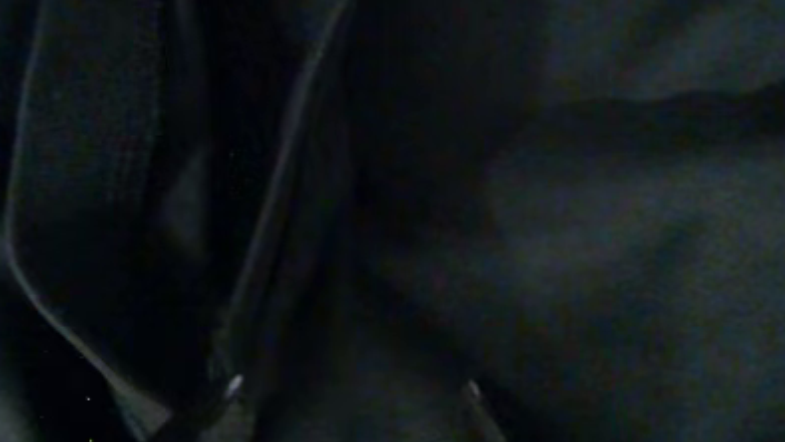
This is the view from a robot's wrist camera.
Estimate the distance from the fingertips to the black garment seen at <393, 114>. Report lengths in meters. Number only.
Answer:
0.069
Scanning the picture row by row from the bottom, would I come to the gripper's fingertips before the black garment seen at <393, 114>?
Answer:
yes
